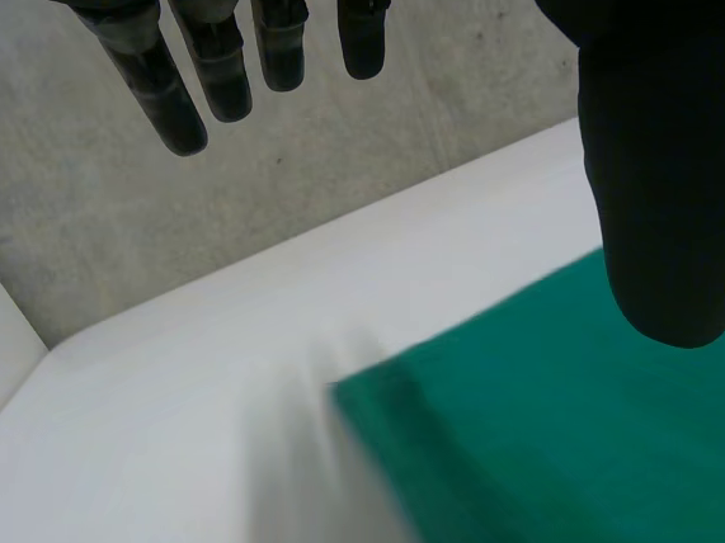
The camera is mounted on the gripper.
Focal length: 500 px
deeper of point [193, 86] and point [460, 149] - point [460, 149]
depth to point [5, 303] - 0.58m
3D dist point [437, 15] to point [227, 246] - 0.40m
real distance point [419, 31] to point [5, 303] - 0.59m
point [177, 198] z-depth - 0.62m
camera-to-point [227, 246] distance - 0.65m
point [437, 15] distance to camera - 0.63m
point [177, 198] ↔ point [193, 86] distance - 0.13m
